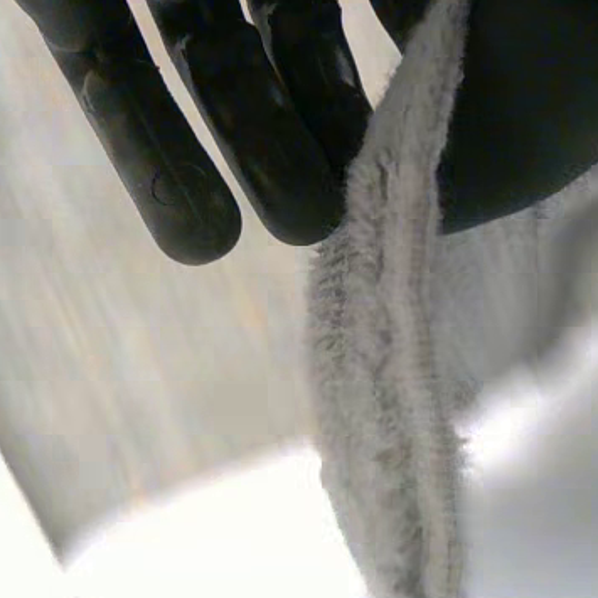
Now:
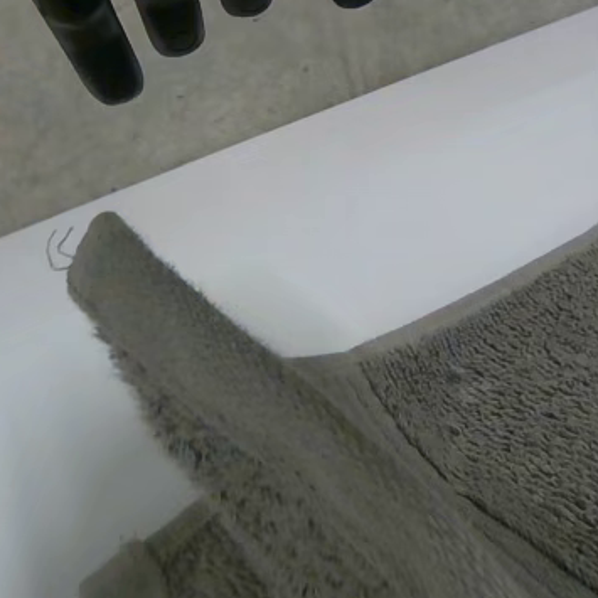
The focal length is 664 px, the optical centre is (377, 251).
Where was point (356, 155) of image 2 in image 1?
[578, 403]
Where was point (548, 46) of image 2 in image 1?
out of view
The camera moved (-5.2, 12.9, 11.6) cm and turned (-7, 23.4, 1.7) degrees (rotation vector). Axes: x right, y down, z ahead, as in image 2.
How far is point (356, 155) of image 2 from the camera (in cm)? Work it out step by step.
Same point in image 1: (578, 403)
Lens distortion: small
Without the rotation = (578, 403) rotated by (7, -23.4, -1.7) degrees = (302, 313)
Parallax in y = 313 - 155 = 158 px
Pixels from centre = 313 - 251 = 62 px
Depth = (focal length * move down - pixels from centre * move ahead) / parallax = (664 * 12.9 - 62 * 11.6) / 158 = (8565.6 - 719.2) / 158 = 7846.4 / 158 = 49.7 cm
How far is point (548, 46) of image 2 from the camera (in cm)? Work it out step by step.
Same point in image 1: out of view, so can't triangulate
Depth by eye ~ 62.7 cm
